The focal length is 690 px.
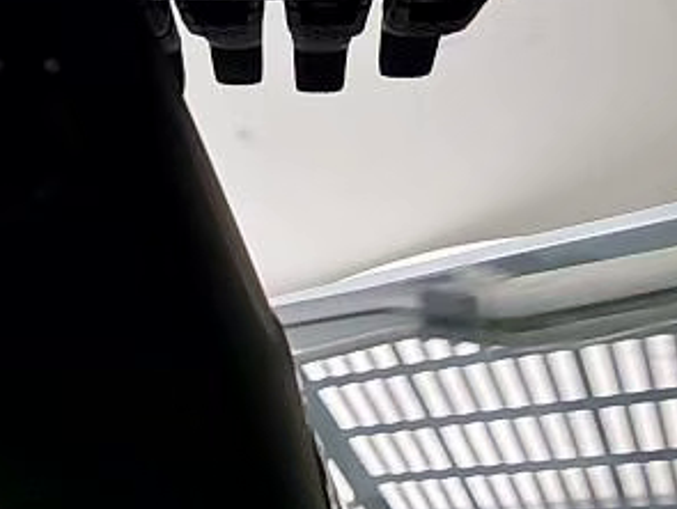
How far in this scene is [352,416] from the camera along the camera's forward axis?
0.447 meters

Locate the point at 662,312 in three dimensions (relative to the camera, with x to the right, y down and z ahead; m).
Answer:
(0.071, 0.013, 0.163)

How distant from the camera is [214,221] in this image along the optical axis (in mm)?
68

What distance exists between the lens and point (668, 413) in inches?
16.11

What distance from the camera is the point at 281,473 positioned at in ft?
0.258

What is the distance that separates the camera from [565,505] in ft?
1.528

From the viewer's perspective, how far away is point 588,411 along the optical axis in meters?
0.421

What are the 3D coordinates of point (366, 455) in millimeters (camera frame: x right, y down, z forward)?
(16, 130, 464)

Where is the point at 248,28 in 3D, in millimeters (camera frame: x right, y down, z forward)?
(-17, -43, 129)

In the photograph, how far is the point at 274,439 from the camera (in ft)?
0.251

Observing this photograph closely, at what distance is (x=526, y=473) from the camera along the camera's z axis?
45.6cm

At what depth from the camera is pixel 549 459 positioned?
44.7cm
